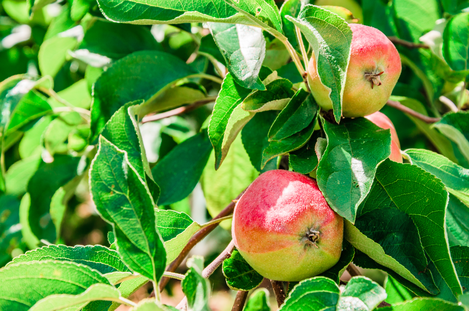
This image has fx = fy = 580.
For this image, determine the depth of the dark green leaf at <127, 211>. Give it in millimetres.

I'd say 334 millimetres.

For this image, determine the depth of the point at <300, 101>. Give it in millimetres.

398 millimetres, roughly.

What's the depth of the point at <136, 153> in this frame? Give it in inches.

The depth is 16.7 inches.

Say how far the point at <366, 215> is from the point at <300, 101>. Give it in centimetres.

It comes to 8.9 centimetres.

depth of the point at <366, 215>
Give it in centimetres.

37.1 centimetres.

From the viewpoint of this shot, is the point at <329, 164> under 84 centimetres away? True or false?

true

